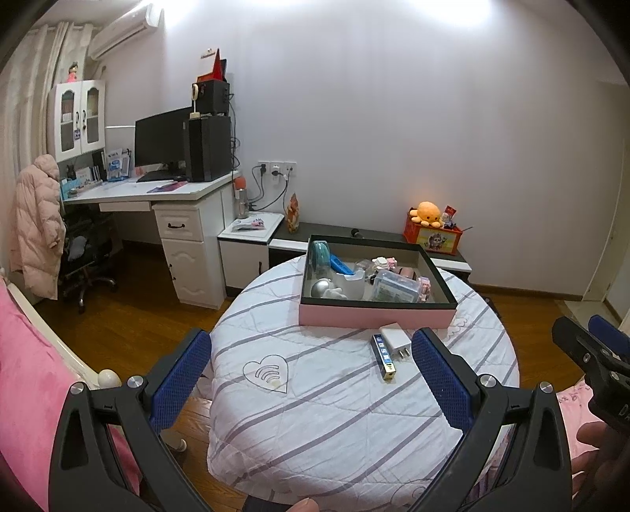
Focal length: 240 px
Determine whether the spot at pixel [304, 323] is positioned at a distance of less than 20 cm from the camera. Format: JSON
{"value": false}
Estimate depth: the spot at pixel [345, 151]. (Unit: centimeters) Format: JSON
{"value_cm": 131.9}
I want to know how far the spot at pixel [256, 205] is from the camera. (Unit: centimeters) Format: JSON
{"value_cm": 155.7}
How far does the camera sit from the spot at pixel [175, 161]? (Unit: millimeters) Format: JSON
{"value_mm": 1298}
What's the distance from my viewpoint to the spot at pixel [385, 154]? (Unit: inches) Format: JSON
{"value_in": 50.9}
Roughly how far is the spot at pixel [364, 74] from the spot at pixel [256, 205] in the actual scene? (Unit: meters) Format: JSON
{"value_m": 1.086}
